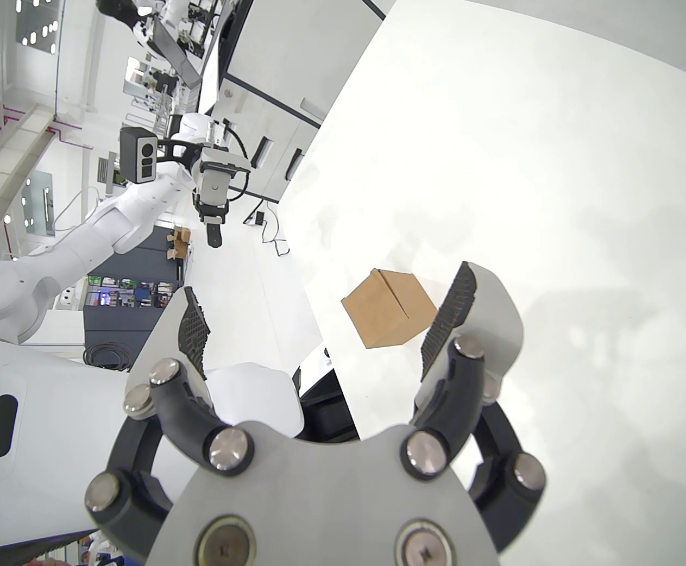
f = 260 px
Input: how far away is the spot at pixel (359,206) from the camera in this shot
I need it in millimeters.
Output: 512 mm or so.
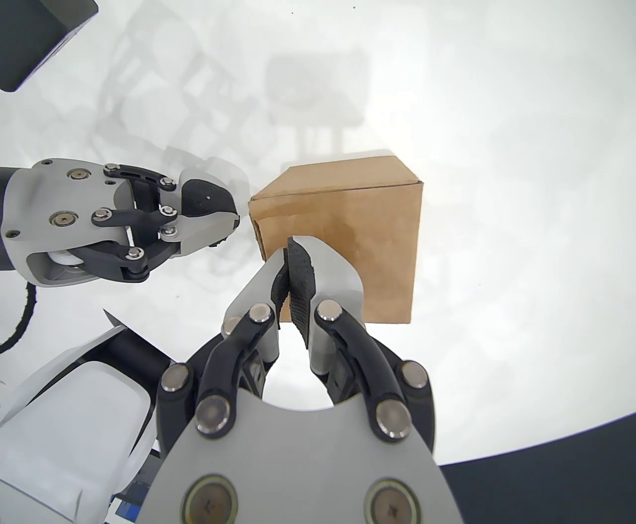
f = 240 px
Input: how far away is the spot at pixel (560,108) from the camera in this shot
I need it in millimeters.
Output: 134 mm or so.
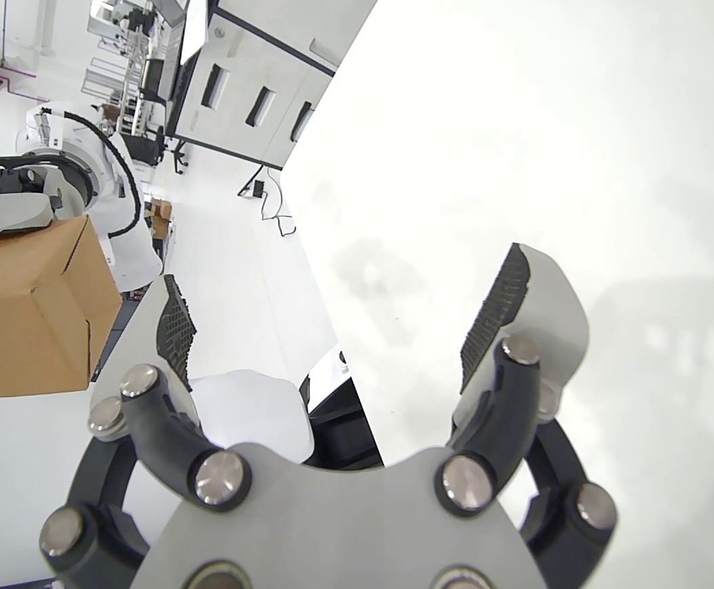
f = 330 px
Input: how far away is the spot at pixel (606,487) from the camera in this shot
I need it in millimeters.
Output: 279 mm or so.
